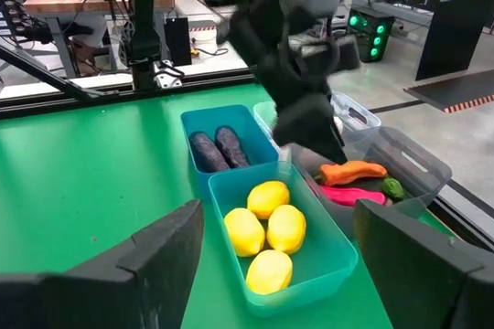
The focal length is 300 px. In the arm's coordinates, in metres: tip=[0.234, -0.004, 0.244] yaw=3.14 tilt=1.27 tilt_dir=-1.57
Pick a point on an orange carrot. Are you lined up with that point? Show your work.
Orange carrot: at (351, 171)
Where the gripper would land, going straight down: below the image
Offset right in the image ≈ 0.159 m
Offset up in the image ≈ 0.308 m
Image right, in the arm's axes = (cos(yaw), sin(yaw)) = (cos(3.14), sin(3.14)) = (-1.000, 0.002)
Image up, in the arm's axes = (-sin(yaw), cos(yaw)) = (-0.002, -1.000)
Move = offset right · image right + offset up · image up = 0.159 · (-1.000, 0.002) + 0.308 · (-0.002, -1.000) = (-0.160, -0.308) m
New position = tip + move = (0.234, -0.004) + (-0.160, -0.308) = (0.074, -0.312) m
Length of the move = √((-0.160)² + (-0.308)²) = 0.347 m
Lined up (within 0.02 m)? 0.347 ≥ 0.02, so no
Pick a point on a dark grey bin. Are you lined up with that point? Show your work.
Dark grey bin: at (414, 164)
Where the gripper would land, going straight down: below the image
Offset right in the image ≈ 0.253 m
Offset up in the image ≈ 0.298 m
Image right, in the arm's axes = (cos(yaw), sin(yaw)) = (cos(3.14), sin(3.14)) = (-1.000, 0.002)
Image up, in the arm's axes = (-sin(yaw), cos(yaw)) = (-0.002, -1.000)
Move = offset right · image right + offset up · image up = 0.253 · (-1.000, 0.002) + 0.298 · (-0.002, -1.000) = (-0.254, -0.297) m
New position = tip + move = (0.234, -0.004) + (-0.254, -0.297) = (-0.020, -0.301) m
Length of the move = √((-0.254)² + (-0.297)²) = 0.391 m
Lined up (within 0.02 m)? 0.391 ≥ 0.02, so no
